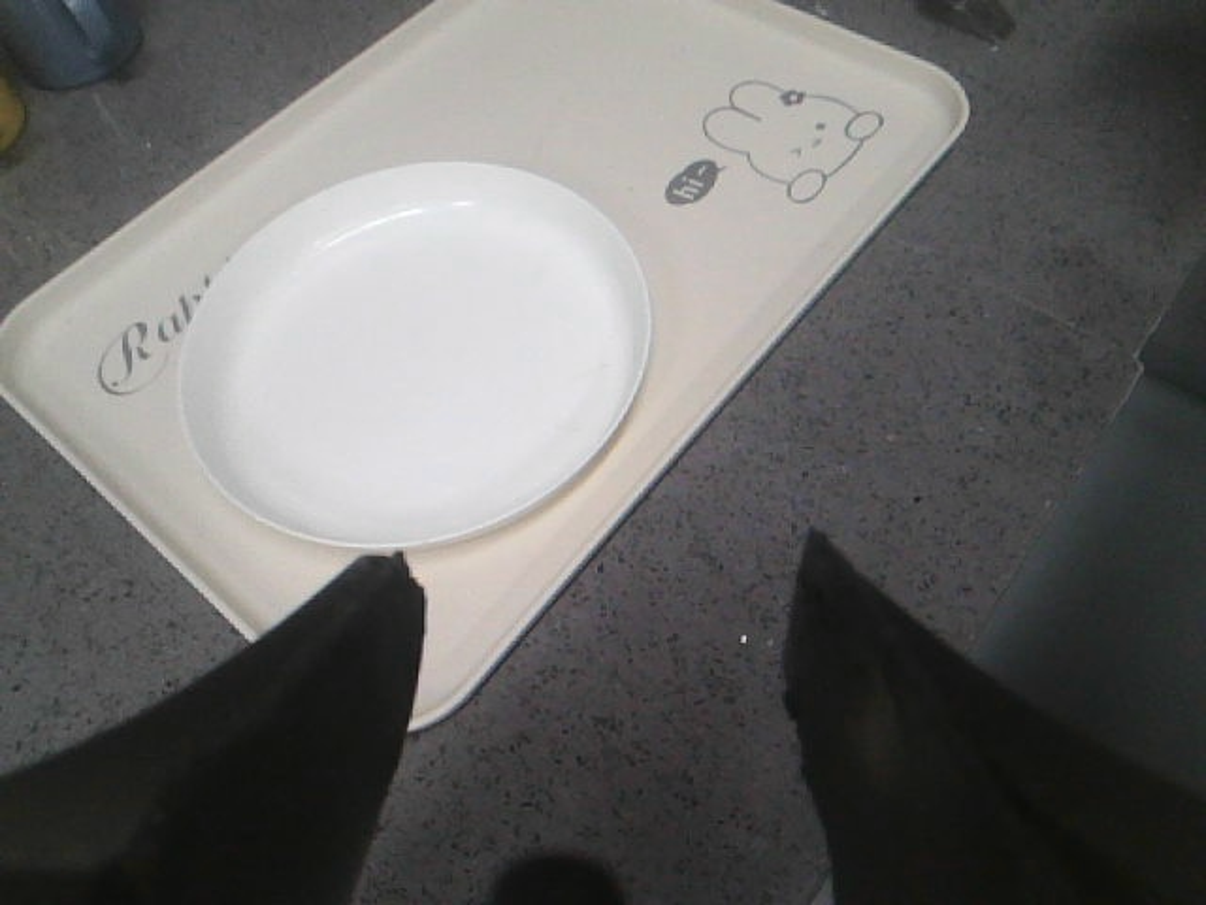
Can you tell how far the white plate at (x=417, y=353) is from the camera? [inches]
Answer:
14.8 in
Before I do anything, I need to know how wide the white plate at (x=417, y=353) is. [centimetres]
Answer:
18.1 cm
